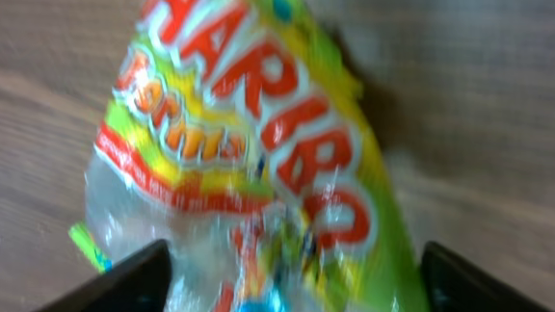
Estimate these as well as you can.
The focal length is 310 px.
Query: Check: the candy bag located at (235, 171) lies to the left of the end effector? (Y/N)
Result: Y
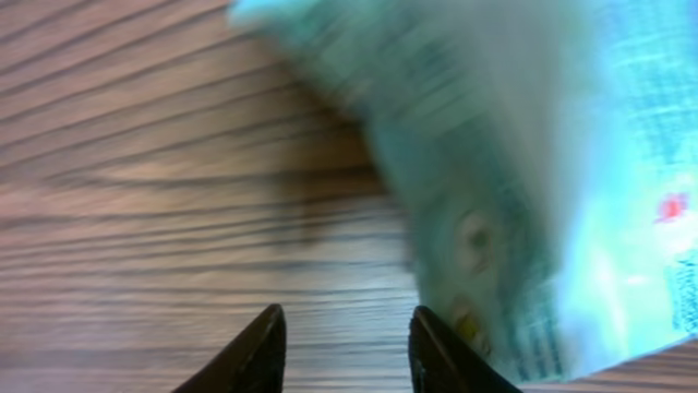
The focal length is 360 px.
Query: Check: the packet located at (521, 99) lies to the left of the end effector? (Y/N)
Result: N
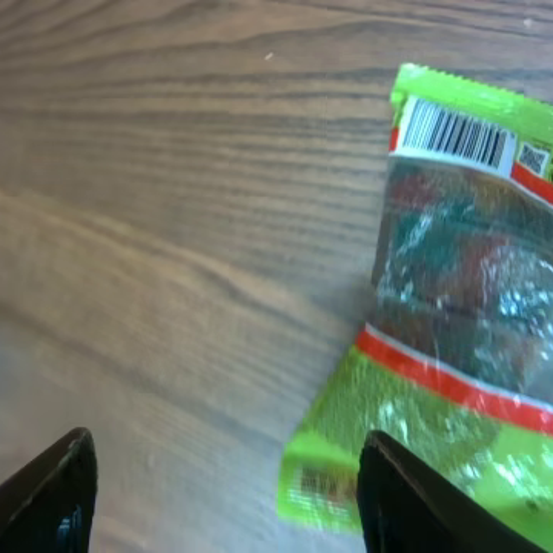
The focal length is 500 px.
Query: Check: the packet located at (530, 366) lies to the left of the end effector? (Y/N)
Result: N
